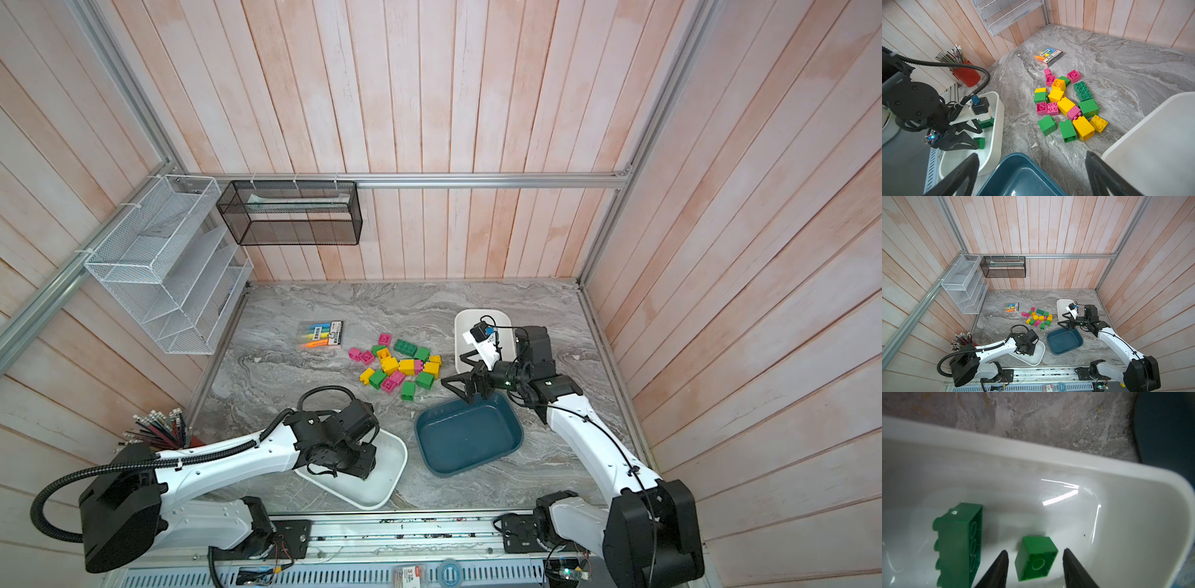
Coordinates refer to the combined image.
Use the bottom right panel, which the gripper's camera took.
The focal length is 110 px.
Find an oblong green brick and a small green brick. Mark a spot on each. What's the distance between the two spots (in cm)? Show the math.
Oblong green brick: pixel (958, 541), depth ≈ 7.7 cm
Small green brick: pixel (1036, 558), depth ≈ 9.9 cm
Gap in the image plane ≈ 6.0 cm
Depth gap = 9.9 - 7.7 = 2.2 cm
Total distance = √(gap in the image plane² + depth gap²) = √(6.0² + 2.2²) = 6.4 cm
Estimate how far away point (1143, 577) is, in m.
0.09
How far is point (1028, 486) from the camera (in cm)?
10.7
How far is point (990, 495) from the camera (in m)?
0.10
